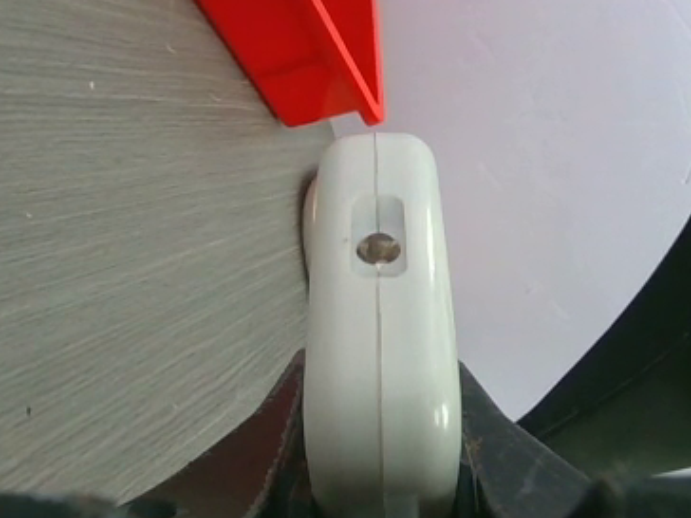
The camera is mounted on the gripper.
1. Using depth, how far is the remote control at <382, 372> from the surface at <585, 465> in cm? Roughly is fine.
11
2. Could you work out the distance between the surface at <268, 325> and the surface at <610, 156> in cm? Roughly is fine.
40
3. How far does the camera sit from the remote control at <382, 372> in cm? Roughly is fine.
8
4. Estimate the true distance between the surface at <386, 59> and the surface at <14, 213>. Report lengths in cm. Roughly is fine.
52
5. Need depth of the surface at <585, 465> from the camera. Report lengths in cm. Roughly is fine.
17
